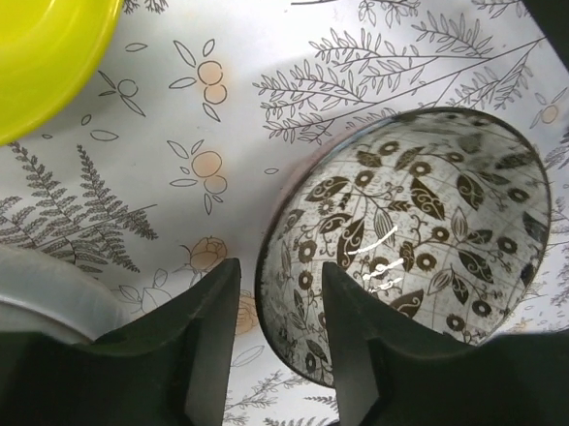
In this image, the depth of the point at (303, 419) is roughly 0.244 m.
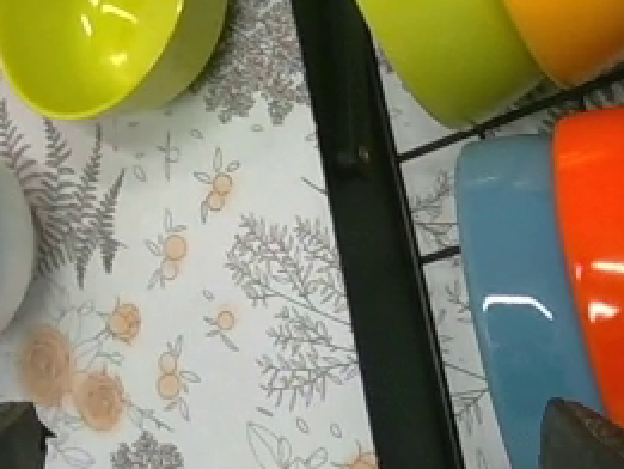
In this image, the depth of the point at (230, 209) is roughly 0.401 m.
